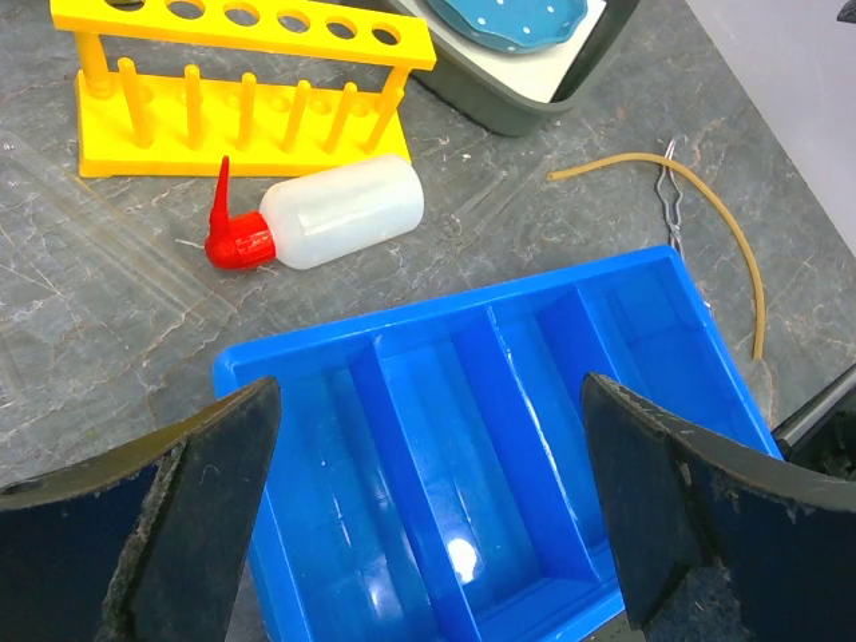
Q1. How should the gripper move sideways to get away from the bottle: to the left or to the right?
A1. right

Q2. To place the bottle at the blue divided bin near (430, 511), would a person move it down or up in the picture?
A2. down

